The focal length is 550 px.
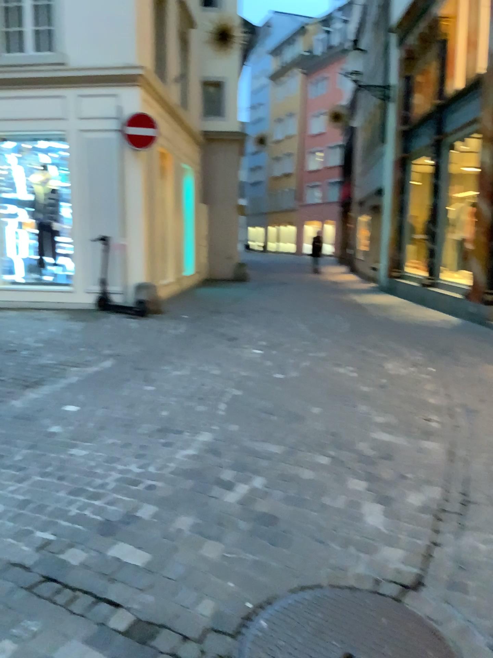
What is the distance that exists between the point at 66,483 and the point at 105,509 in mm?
381

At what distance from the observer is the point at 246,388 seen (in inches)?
176

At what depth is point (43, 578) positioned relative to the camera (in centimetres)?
207

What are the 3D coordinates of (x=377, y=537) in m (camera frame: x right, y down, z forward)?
(0.58, 0.94, 2.40)

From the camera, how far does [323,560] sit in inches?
88.0

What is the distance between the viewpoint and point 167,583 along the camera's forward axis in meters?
2.07

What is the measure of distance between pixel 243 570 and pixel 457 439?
1.93 m

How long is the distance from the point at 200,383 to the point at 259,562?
249 centimetres

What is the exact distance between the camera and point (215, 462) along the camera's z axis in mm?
3086

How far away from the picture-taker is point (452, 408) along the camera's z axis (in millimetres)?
4086

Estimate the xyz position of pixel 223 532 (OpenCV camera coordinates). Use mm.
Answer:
(-97, 922, 2408)

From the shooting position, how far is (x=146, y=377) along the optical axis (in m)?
4.79

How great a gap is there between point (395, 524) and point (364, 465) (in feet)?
2.00

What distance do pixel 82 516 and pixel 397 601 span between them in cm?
140

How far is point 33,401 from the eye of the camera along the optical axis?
13.9ft

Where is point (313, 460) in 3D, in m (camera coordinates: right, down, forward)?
(0.39, 0.79, 3.15)

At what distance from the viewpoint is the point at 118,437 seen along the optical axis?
345 cm
